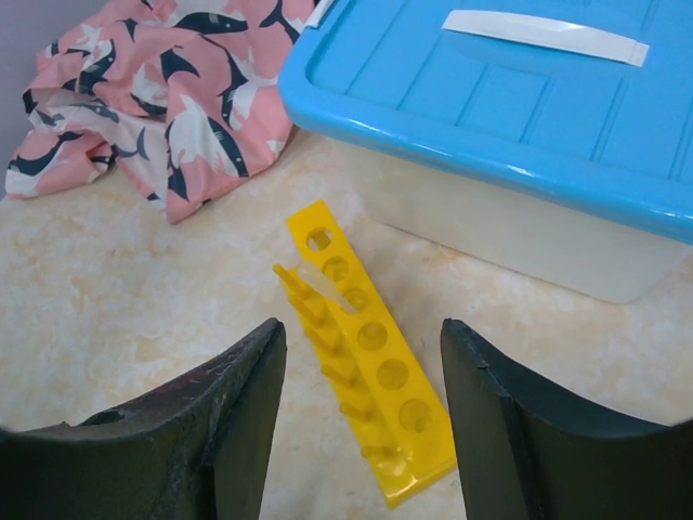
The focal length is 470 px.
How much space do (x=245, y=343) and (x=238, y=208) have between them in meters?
0.432

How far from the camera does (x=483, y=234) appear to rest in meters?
0.384

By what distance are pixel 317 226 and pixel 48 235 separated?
1.281 feet

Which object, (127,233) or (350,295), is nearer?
(350,295)

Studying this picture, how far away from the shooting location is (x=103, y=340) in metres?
0.505

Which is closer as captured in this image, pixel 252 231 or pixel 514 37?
pixel 514 37

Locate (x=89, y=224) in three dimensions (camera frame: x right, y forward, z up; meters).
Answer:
(-0.308, 0.581, 0.042)

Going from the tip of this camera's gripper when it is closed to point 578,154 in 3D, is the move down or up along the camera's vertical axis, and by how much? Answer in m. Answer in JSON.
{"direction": "up", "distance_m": 0.083}

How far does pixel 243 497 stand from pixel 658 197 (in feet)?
0.810

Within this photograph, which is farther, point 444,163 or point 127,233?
point 127,233

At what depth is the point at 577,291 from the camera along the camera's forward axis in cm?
40.8

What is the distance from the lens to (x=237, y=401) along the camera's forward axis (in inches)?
3.76

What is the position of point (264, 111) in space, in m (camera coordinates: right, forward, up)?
(-0.090, 0.528, 0.166)

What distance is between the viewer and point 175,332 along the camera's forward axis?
19.24 inches

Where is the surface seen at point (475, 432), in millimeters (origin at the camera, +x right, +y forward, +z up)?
(28, 99, -37)

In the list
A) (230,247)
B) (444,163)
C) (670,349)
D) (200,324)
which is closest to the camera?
(444,163)

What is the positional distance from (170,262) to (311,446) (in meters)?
0.257

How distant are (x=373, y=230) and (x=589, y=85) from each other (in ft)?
0.821

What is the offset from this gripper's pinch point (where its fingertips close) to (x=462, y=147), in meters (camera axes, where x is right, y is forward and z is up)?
(0.064, 0.131, 0.089)

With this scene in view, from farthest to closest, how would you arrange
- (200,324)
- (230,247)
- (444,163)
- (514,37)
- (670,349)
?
(230,247)
(200,324)
(670,349)
(514,37)
(444,163)

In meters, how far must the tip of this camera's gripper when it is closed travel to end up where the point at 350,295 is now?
0.217

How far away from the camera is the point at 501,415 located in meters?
0.080

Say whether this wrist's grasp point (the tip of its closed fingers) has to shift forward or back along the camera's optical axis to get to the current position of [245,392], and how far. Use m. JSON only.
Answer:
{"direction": "back", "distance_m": 0.049}

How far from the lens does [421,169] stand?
1.085 feet

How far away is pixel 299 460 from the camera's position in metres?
0.405

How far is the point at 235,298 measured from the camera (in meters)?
0.489

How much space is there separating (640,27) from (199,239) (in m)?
0.448
